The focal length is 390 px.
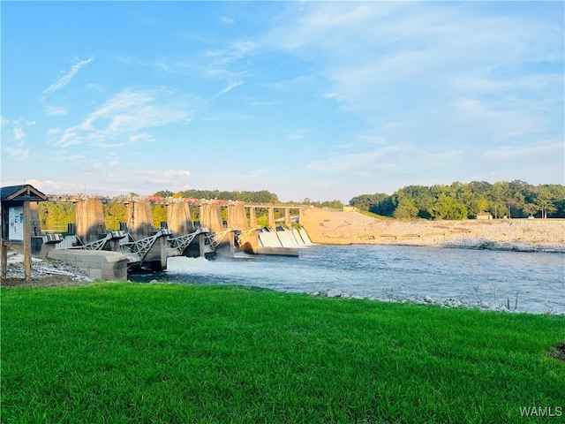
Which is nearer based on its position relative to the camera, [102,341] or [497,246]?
[102,341]

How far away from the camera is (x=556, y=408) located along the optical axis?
9.91ft

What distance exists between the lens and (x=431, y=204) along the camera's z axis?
78.3m

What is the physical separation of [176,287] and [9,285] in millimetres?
3962

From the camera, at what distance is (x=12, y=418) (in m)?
2.80

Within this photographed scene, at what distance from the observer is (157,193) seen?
75.0m

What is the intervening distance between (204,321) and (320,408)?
9.79ft

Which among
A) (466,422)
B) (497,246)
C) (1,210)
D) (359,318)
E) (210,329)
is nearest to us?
(466,422)

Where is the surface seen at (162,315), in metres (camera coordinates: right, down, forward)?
(-1.81, 1.57, 5.91)

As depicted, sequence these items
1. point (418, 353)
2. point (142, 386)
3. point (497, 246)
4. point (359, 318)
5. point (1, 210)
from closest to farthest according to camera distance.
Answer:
point (142, 386) → point (418, 353) → point (359, 318) → point (1, 210) → point (497, 246)

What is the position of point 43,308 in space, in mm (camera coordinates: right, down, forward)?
(-3838, 1554, 6258)

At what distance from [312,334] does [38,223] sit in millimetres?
18968

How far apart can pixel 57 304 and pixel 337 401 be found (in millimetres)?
5571

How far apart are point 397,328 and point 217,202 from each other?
33.2 metres

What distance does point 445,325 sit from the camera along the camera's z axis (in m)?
5.75

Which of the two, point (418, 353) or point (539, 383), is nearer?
point (539, 383)

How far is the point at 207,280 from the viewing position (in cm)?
2009

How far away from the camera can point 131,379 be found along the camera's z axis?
11.3ft

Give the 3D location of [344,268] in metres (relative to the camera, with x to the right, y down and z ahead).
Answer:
(4.41, 3.98, 27.61)

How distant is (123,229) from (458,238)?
134 feet

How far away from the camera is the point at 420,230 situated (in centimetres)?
6009

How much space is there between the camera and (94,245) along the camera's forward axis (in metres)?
20.6
